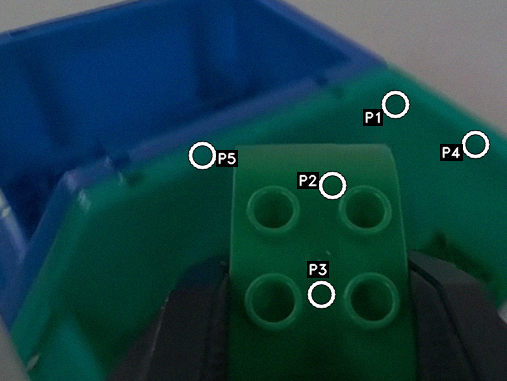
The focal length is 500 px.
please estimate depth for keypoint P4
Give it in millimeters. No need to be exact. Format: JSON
{"result_mm": 179}
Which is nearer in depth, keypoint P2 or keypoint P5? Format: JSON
{"result": "keypoint P2"}
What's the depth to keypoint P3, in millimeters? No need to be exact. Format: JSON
{"result_mm": 80}
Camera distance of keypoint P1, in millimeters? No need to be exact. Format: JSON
{"result_mm": 203}
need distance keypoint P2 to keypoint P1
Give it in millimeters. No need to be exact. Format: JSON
{"result_mm": 127}
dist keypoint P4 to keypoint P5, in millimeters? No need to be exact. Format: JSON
{"result_mm": 98}
